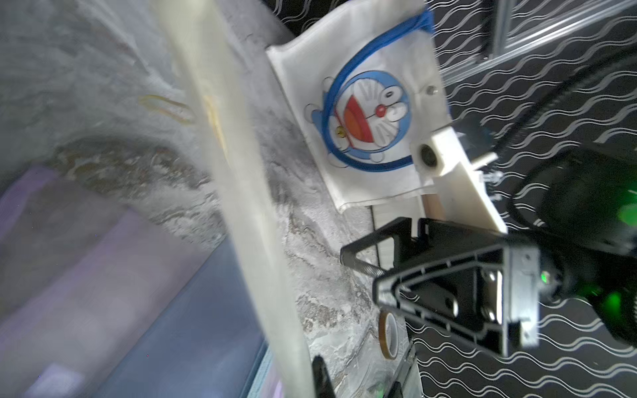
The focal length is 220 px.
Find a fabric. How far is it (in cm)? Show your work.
Position in the image: (379, 118)
Endpoints: (296, 118), (440, 86)
Size in pixels = √((440 − 296)² + (118 − 86)²) = 148 px
Physical size ≈ 20.1 cm
Depth = focal length × physical size ÷ size in pixels = 220 × 20.1 ÷ 148 = 29.9 cm
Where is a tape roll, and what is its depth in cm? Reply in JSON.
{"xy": [388, 326], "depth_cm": 45.2}
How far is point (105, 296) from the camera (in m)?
0.152
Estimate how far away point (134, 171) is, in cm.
17.4
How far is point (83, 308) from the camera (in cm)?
14.3
